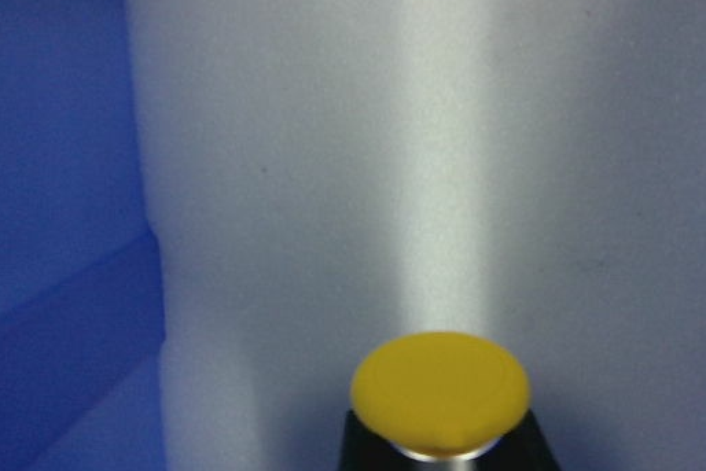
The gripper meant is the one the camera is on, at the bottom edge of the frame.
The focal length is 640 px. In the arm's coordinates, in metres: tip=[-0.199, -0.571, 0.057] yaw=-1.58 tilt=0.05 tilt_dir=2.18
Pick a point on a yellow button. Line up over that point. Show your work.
Yellow button: at (442, 390)
Where the gripper would land: (439, 449)
Offset right in the picture ≈ 0.001 m
Offset up in the picture ≈ 0.020 m
Picture right, in the arm's axes = (cos(yaw), sin(yaw)) = (cos(-1.58), sin(-1.58)) = (-0.009, -1.000)
Picture up, in the arm's axes = (-sin(yaw), cos(yaw)) = (1.000, -0.009)
Move = offset right × picture right + offset up × picture up = 0.001 × (-0.009, -1.000) + 0.020 × (1.000, -0.009) = (0.020, -0.001) m
New position = tip + move = (-0.199, -0.571) + (0.020, -0.001) = (-0.179, -0.572) m
Distance to move = √(0.020² + (-0.001)²) = 0.02002 m
Lined up already (within 0.02 m)? 0.02002 ≥ 0.02, so no
